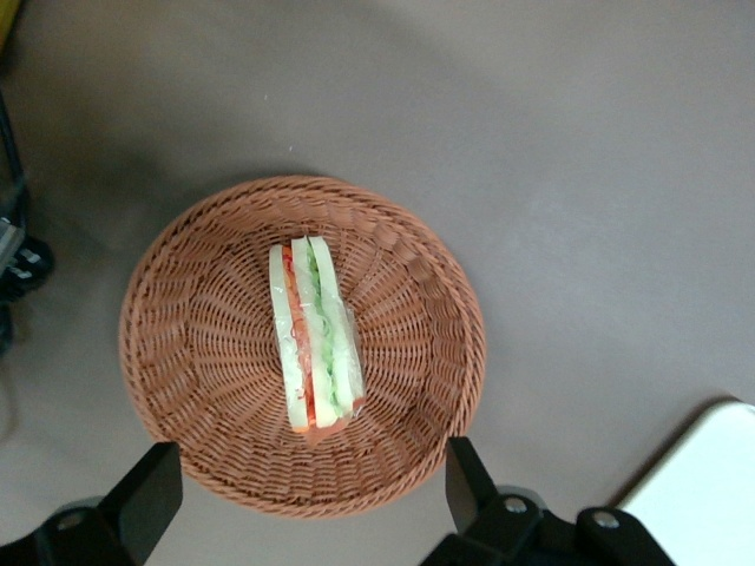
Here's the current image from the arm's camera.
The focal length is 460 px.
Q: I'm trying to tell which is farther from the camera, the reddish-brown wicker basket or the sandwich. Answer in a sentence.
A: Looking at the reddish-brown wicker basket and the sandwich, the one further back is the reddish-brown wicker basket.
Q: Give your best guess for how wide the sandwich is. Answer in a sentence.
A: A grasp on the sandwich requires a jaw opening of about 2.1 inches.
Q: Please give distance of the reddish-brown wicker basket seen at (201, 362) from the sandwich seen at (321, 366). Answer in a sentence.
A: Going straight from the reddish-brown wicker basket seen at (201, 362) to the sandwich seen at (321, 366) covers 6.3 inches.
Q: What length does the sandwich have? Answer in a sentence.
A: The actual length of the sandwich is close to 6.0 inches.
